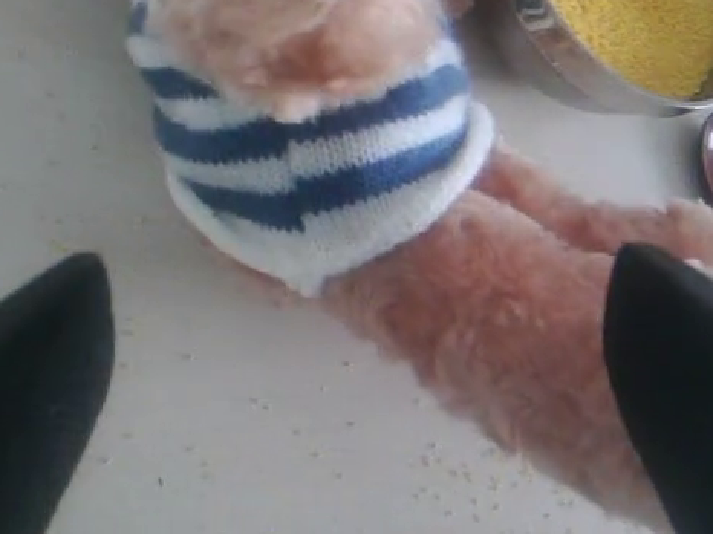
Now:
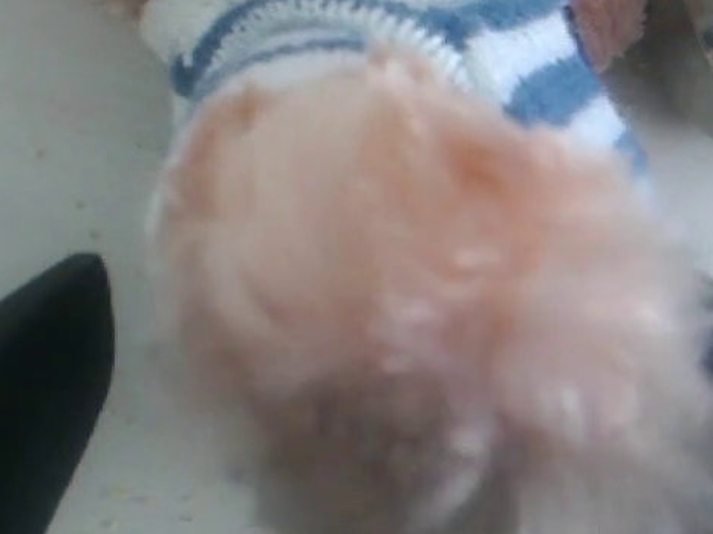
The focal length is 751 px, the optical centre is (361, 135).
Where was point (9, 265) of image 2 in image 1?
[0, 133]
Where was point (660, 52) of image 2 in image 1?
[490, 21]
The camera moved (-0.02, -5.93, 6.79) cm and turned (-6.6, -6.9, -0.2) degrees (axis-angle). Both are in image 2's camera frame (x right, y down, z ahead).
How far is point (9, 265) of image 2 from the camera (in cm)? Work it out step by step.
Same point in image 1: (0, 133)
Lens distortion: small
With the camera's turn undone = (0, 133) rotated by (6.6, 6.9, 0.2) degrees = (104, 47)
Shift in y = 47 − 265 = -218 px
Pixels from centre = 47 − 135 = -88 px
Depth = (focal length × move down − pixels from centre × move ahead) ÷ shift = (751 × (-5.93) − (-88) × 6.79) ÷ (-218) = (-4453.43 − (-597.52)) ÷ (-218) = -3855.91 ÷ (-218) = 17.7 cm
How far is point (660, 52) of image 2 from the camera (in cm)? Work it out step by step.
Same point in image 1: (490, 21)
Lens distortion: small
With the camera's turn undone = (490, 21) rotated by (6.6, 6.9, 0.2) degrees = (591, -74)
Shift in y = -74 − 52 = -126 px
Pixels from centre = -74 − 135 = -209 px
Depth = (focal length × move down − pixels from centre × move ahead) ÷ shift = (751 × (-5.93) − (-209) × 6.79) ÷ (-126) = (-4453.43 − (-1419.11)) ÷ (-126) = -3034.32 ÷ (-126) = 24.1 cm
